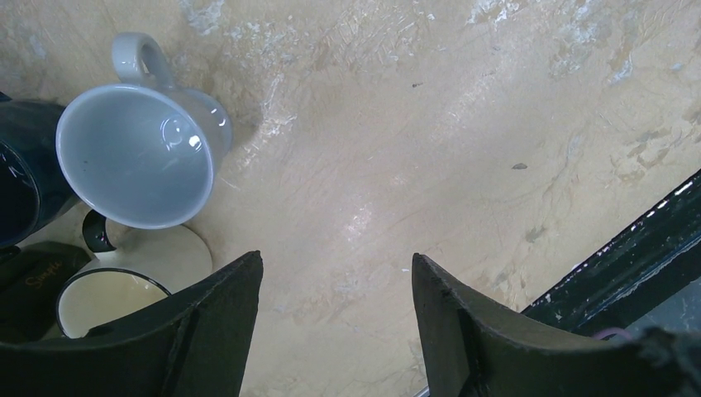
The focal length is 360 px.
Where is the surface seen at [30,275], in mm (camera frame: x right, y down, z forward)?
(-248, 56, 267)

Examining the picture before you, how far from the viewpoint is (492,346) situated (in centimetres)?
6.5

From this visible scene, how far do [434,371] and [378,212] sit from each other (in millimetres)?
229

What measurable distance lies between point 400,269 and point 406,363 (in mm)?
132

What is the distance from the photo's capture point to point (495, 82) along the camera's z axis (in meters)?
0.294

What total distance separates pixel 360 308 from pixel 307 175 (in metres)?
0.157

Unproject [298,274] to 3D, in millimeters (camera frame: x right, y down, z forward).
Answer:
(-58, 72, 354)

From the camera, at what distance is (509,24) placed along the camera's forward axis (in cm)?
27.7

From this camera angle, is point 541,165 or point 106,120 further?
point 541,165

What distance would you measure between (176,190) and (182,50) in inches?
4.44

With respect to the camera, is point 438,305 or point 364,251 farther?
point 364,251

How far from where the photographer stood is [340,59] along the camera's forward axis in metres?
0.278

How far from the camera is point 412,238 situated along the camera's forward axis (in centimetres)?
34.7

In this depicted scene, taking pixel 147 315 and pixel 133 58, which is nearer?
pixel 147 315

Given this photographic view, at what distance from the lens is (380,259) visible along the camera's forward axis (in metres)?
0.354

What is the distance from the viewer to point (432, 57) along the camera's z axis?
11.15 inches

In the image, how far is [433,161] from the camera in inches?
12.51
